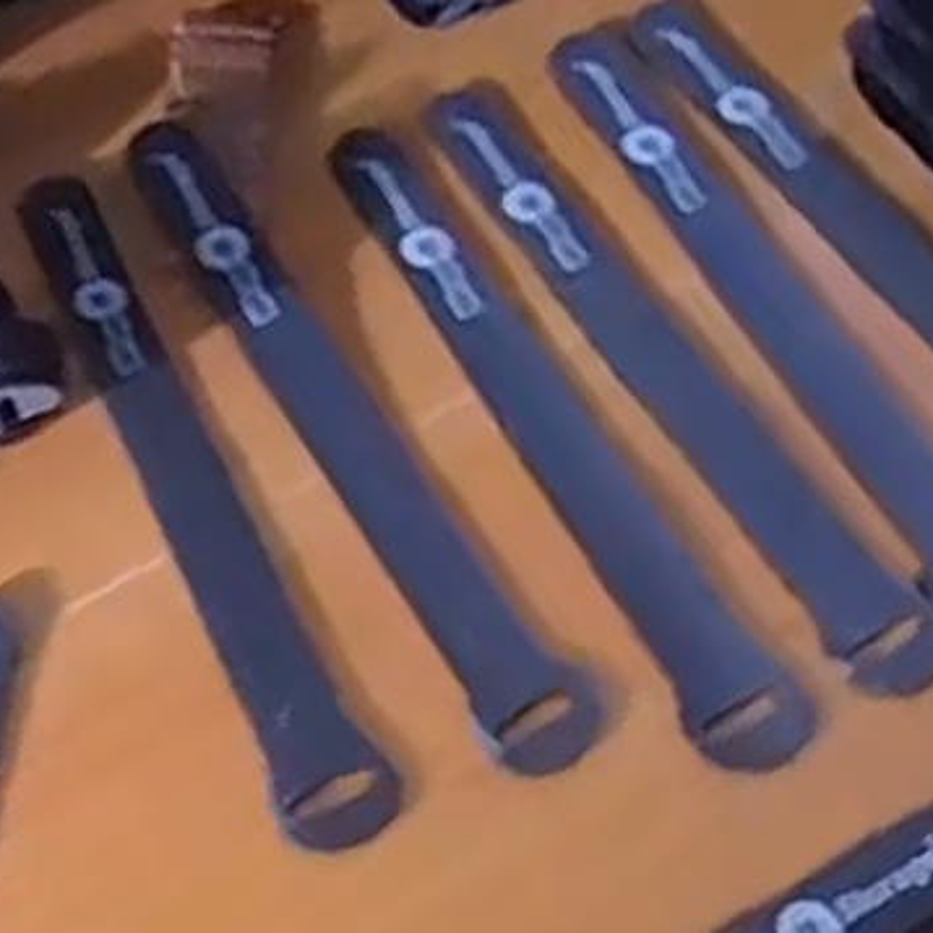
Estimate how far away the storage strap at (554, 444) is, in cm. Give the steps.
Edges: (330, 155), (781, 764)
True span: about 18.7 cm
Span in the image = sqrt((781 - 330)^2 + (764 - 155)^2) = 758 px
Focal length: about 1630 px
Distance = focal length * true span / span in the image = 1630 * 18.7 / 758 = 40.2 cm
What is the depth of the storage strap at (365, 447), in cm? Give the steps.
Edges: (130, 142), (572, 765)
True span: about 18.7 cm
Span in the image = sqrt((572 - 130)^2 + (765 - 142)^2) = 764 px
Distance = focal length * true span / span in the image = 1630 * 18.7 / 764 = 39.9 cm
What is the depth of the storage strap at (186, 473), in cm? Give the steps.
Edges: (22, 197), (363, 843)
True span: about 17.9 cm
Span in the image = sqrt((363 - 22)^2 + (843 - 197)^2) = 730 px
Distance = focal length * true span / span in the image = 1630 * 17.9 / 730 = 40.0 cm
